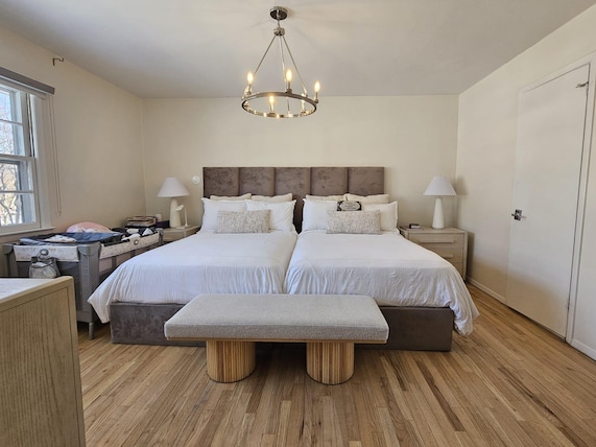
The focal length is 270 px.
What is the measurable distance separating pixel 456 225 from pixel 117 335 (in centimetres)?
389

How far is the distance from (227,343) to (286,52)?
2.42m

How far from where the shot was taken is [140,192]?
382 cm

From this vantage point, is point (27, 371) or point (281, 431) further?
point (281, 431)

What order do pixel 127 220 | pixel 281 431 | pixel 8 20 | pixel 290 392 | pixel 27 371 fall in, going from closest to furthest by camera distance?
pixel 27 371
pixel 281 431
pixel 290 392
pixel 8 20
pixel 127 220

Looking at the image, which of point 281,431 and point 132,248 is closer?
point 281,431

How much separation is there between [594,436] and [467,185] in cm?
264

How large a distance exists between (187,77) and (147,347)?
8.94 ft

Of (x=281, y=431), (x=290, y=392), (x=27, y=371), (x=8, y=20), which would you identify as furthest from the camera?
(x=8, y=20)

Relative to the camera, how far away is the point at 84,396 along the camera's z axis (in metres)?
1.60

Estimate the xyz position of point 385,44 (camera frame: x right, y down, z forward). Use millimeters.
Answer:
(761, -1547, 2222)

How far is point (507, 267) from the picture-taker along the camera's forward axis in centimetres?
260

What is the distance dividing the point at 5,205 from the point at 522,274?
4.51 meters

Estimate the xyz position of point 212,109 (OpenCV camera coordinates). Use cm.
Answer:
(-116, -157, 365)

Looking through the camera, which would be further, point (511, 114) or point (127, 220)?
point (127, 220)

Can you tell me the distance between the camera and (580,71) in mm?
1816

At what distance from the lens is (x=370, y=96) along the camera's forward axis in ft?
11.4

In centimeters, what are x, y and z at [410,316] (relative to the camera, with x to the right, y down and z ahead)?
(79, 65, 186)

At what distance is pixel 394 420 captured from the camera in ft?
4.51

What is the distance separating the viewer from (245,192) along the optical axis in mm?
3676

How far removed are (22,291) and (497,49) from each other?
136 inches

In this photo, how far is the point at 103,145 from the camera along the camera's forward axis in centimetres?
315

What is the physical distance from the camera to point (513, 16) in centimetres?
183
